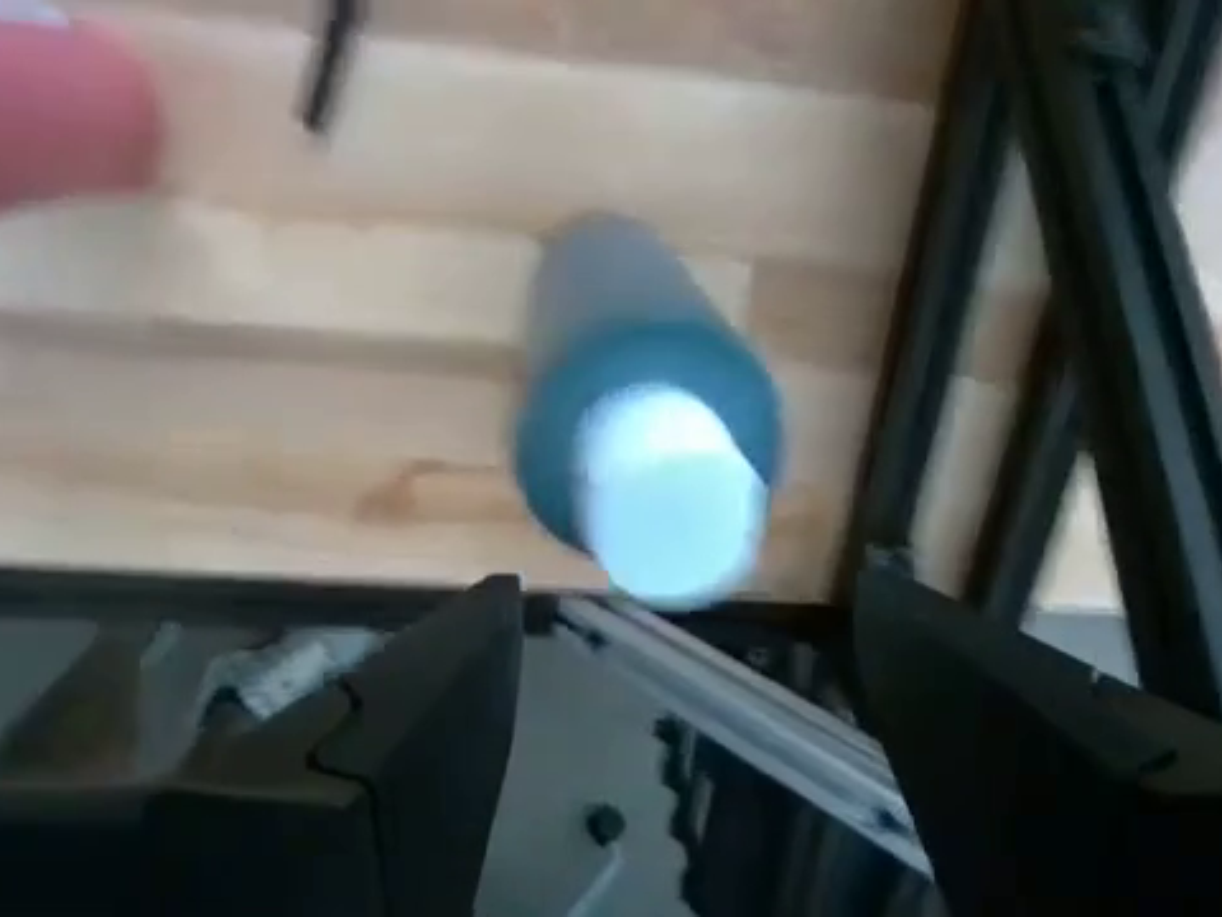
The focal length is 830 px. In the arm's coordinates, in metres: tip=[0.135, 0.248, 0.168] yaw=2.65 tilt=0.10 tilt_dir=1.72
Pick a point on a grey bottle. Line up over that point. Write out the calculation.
Grey bottle: at (647, 447)
Where the gripper would land: (688, 539)
Error right in the picture ≈ -0.006 m
Error up in the picture ≈ 0.013 m
Picture right, in the arm's axes = (cos(yaw), sin(yaw)) = (cos(2.65), sin(2.65)) = (-0.882, 0.472)
Picture up, in the arm's axes = (-sin(yaw), cos(yaw)) = (-0.472, -0.882)
Move = error right * picture right + error up * picture up = -0.006 * (-0.882, 0.472) + 0.013 * (-0.472, -0.882) = (-0.001, -0.014) m
New position = tip + move = (0.135, 0.248) + (-0.001, -0.014) = (0.134, 0.234) m
Distance to move = sqrt((-0.001)^2 + (-0.014)^2) = 0.014 m
Lined up before the move (within 0.02 m)? 0.014 < 0.02, so yes
